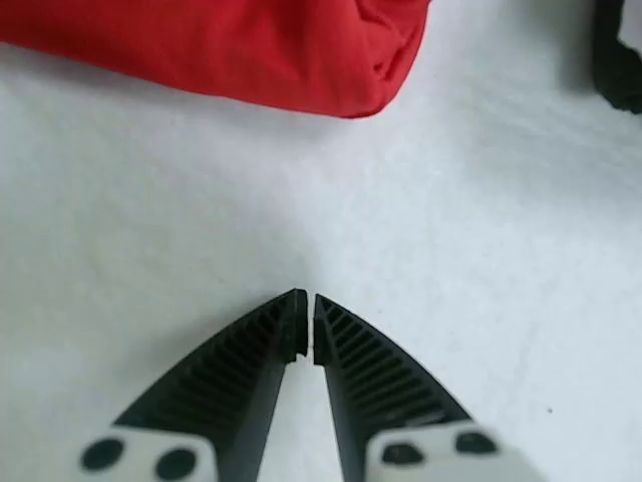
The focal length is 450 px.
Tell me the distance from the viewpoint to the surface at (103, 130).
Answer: 11.8cm.
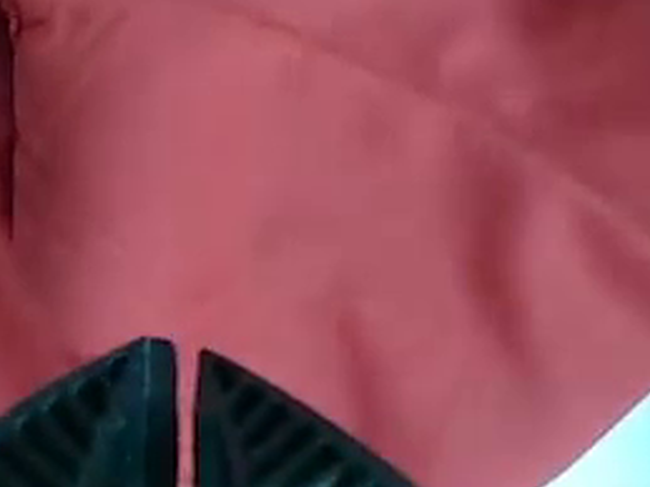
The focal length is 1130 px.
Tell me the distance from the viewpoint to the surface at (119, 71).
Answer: 19.3cm.
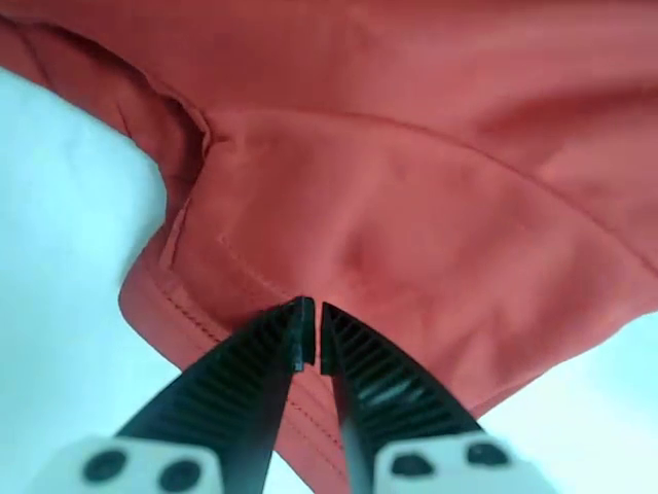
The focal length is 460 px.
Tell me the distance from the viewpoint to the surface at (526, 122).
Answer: 13.2cm.
